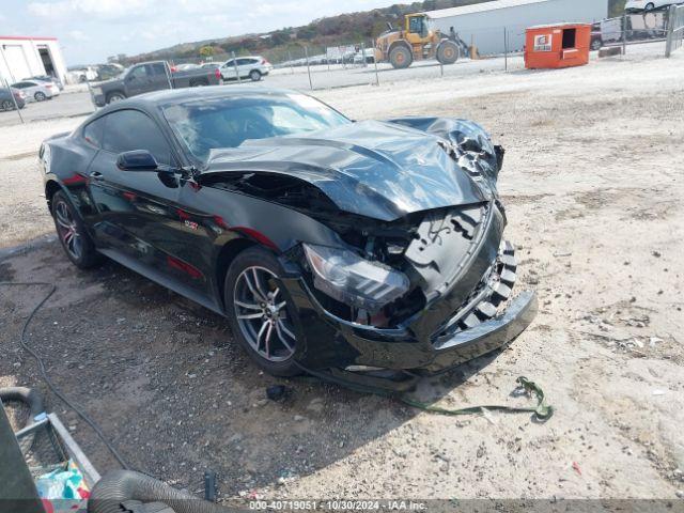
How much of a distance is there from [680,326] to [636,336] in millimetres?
295

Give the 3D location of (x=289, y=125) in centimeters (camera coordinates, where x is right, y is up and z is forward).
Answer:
(-42, 104, 422)

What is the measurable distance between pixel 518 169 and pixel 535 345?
412 centimetres

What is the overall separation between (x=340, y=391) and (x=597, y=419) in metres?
1.34

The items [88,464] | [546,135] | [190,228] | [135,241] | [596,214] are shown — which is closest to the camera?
[88,464]

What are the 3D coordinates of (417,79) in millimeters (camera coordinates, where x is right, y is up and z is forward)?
(3037, 7130, 21469)

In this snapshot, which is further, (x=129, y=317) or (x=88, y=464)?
(x=129, y=317)

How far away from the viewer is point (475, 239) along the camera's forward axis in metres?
3.00

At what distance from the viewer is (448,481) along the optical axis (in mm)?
2389

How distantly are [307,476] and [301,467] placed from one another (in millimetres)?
63

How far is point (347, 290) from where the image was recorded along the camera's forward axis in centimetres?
260

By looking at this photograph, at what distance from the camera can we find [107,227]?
4.54 meters

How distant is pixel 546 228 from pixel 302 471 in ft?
11.1

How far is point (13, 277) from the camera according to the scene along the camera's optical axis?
17.6ft

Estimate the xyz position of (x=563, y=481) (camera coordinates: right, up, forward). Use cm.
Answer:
(96, -97, 230)

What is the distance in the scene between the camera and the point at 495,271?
331cm

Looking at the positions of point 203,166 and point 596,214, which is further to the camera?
point 596,214

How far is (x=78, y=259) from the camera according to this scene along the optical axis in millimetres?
5199

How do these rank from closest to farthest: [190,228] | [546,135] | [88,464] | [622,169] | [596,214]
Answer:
[88,464]
[190,228]
[596,214]
[622,169]
[546,135]

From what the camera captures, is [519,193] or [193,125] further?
[519,193]

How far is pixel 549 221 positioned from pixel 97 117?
432 centimetres

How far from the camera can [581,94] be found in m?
12.3

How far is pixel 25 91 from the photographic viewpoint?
35.1 metres
